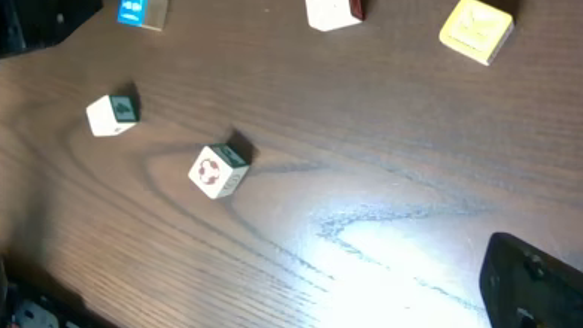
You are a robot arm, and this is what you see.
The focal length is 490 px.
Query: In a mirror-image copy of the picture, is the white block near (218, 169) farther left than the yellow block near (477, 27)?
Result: No
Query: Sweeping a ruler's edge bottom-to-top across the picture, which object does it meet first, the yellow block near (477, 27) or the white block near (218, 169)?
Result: The white block
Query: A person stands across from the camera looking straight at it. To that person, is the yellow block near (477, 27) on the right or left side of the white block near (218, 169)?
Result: Left
